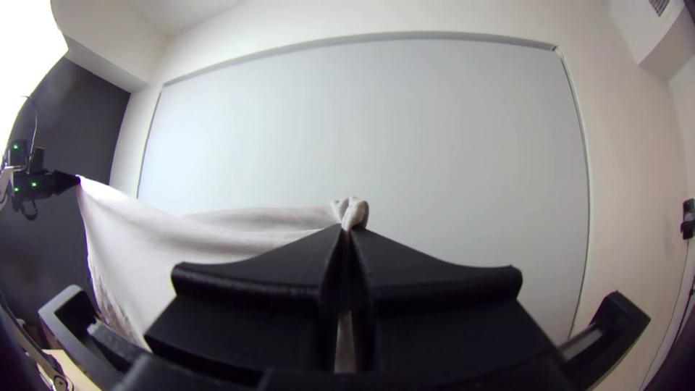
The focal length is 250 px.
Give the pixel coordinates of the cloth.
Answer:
(181, 234)

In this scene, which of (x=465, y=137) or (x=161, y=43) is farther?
(x=161, y=43)

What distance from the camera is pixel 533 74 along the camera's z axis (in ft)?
1.958

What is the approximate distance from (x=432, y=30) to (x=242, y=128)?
0.739 metres

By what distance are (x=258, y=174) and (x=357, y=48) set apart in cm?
51.9

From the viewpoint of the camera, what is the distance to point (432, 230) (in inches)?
22.85

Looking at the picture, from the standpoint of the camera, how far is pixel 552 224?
0.492 metres

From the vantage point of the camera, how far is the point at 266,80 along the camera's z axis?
0.817 m

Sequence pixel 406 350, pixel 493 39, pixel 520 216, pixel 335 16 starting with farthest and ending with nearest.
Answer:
pixel 335 16 → pixel 493 39 → pixel 520 216 → pixel 406 350

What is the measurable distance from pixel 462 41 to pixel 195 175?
3.420 ft

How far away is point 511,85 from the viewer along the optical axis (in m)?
0.610

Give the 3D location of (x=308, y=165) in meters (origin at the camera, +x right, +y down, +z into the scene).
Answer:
(-0.107, 0.000, 0.695)

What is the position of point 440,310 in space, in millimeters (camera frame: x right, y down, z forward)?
(17, 26, 37)

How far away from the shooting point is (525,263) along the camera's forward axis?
49.3 centimetres

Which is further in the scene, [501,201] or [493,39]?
[493,39]

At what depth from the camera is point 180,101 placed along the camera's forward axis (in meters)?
0.931

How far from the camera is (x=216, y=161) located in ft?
2.560

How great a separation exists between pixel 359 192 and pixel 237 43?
86.7 centimetres
